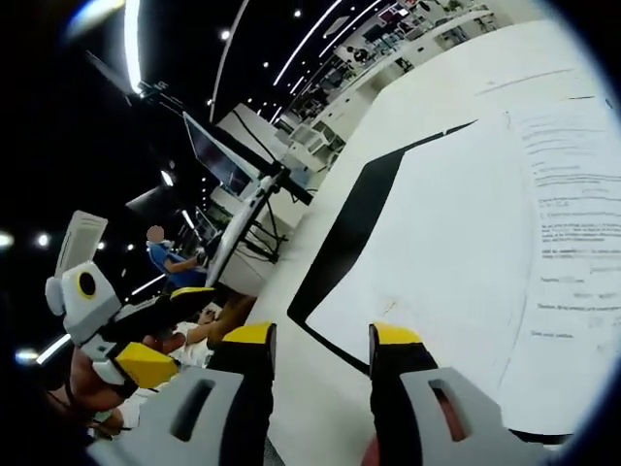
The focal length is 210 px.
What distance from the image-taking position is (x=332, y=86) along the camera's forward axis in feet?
13.233

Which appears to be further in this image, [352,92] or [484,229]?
[352,92]

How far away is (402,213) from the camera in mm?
223

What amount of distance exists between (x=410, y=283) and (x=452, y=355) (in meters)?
0.075

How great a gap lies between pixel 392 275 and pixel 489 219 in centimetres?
10.4

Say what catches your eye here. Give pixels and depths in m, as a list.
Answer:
- folder cover [352, 227]: 0.299 m

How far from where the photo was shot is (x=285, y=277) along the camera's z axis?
39.0 centimetres

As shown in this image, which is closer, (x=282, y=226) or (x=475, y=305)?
(x=475, y=305)

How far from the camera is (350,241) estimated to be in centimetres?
28.1

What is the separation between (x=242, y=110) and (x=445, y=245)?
5138 millimetres

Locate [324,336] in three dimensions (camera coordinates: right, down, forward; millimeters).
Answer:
(7, 106, 203)

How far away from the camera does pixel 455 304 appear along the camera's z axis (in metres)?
0.114

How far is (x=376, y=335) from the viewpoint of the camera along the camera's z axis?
3.56 inches

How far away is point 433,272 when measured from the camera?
0.480ft

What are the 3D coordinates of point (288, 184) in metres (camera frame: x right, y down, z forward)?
(-0.086, -0.153, 0.577)

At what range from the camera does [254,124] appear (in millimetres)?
3926

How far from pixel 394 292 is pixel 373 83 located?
310.9 centimetres

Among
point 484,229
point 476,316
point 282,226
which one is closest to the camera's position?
point 476,316
